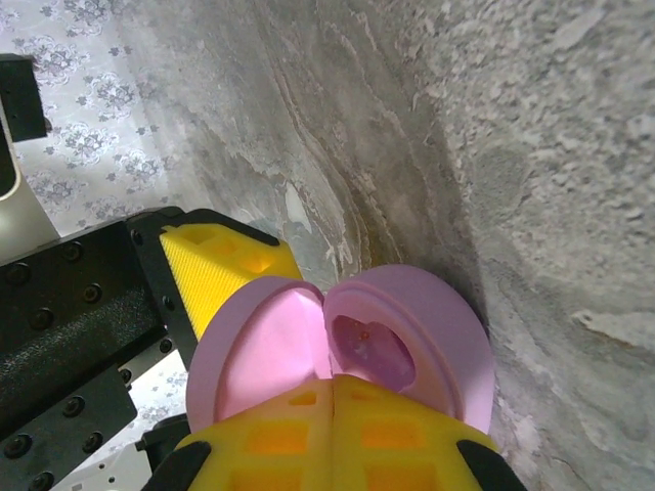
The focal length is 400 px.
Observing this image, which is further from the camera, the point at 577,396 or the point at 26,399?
the point at 26,399

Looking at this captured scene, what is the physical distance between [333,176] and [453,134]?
0.168ft

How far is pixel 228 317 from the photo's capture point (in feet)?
0.301

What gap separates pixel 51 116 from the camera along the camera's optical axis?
0.574 metres

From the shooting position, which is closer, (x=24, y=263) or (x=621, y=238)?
(x=621, y=238)

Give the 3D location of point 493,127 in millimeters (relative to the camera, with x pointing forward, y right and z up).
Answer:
(62, 26, 19)

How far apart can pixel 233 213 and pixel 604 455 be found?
0.232 m

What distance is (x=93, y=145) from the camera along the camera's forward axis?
0.608 meters

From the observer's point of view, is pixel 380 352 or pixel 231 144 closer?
pixel 380 352

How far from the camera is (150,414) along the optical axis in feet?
2.559

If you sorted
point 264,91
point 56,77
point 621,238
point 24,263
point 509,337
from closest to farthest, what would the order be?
point 621,238, point 509,337, point 24,263, point 264,91, point 56,77

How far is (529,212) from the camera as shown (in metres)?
0.062

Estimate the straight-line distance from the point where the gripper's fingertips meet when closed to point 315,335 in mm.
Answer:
16

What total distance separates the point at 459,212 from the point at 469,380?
31 mm

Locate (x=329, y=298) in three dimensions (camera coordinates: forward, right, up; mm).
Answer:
(94, 0, -12)

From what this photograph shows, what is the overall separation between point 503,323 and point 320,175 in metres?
0.071

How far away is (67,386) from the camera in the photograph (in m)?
0.127

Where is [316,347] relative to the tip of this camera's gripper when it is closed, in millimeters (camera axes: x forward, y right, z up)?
(10, -4, 9)

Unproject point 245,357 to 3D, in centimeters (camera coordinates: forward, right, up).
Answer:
(8.9, -1.9, -2.5)

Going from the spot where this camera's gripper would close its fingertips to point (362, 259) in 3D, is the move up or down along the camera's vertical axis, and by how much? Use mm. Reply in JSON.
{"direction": "up", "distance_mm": 31}

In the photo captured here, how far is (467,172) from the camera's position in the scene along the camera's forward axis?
0.070 m

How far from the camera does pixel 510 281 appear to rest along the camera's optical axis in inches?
2.75

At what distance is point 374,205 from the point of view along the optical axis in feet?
0.334

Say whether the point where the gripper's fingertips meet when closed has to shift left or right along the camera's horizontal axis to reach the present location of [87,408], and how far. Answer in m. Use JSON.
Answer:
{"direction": "left", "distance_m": 0.081}

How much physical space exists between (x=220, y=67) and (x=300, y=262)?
0.312 feet

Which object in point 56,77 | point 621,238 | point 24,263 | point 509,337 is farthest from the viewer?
point 56,77
